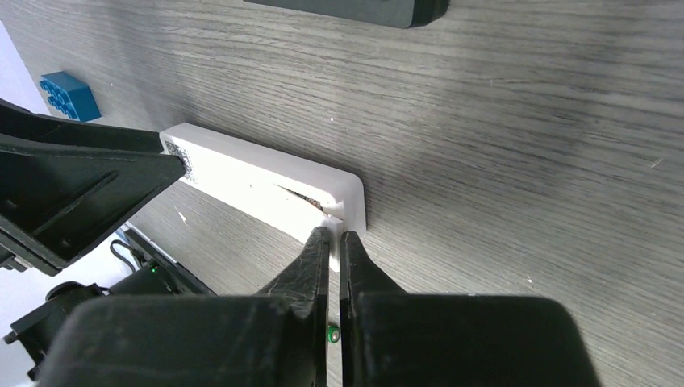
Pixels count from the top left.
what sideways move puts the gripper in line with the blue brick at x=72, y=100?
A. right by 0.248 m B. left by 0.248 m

B

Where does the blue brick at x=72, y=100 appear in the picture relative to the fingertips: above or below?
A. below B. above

B

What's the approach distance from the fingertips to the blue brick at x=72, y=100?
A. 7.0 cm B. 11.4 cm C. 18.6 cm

C

